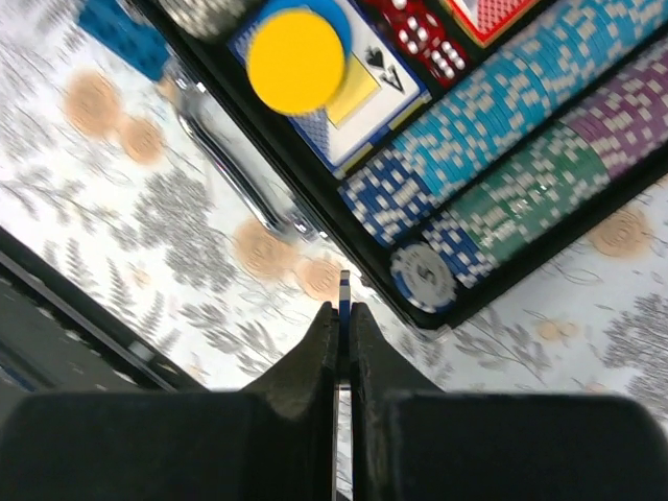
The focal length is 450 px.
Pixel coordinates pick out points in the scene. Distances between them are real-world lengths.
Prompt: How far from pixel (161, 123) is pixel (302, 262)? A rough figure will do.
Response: They're about 125 millimeters apart.

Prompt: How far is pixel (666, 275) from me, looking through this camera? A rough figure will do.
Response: Its depth is about 244 millimeters.

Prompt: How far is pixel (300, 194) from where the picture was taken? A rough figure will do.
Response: Estimated at 241 millimeters.

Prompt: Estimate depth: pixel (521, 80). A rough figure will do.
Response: 201 millimeters.

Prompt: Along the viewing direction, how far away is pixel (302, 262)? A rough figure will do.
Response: I'd estimate 286 millimeters.

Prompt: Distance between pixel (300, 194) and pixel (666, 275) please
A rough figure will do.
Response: Roughly 208 millimeters in a straight line.

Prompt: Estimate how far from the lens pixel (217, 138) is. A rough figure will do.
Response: I'd estimate 283 millimeters.

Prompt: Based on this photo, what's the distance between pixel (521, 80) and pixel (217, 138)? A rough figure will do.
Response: That's roughly 177 millimeters.

